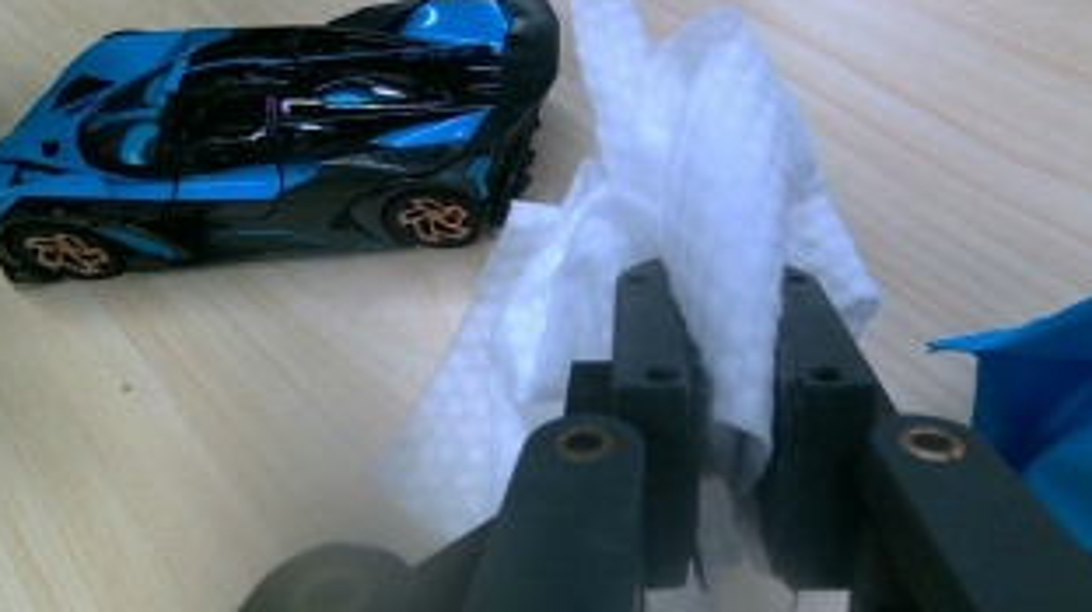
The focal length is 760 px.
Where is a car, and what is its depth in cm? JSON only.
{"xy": [218, 145], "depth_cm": 17.2}
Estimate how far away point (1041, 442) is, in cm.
11.7
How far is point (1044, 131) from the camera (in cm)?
19.4
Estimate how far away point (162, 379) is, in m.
0.171
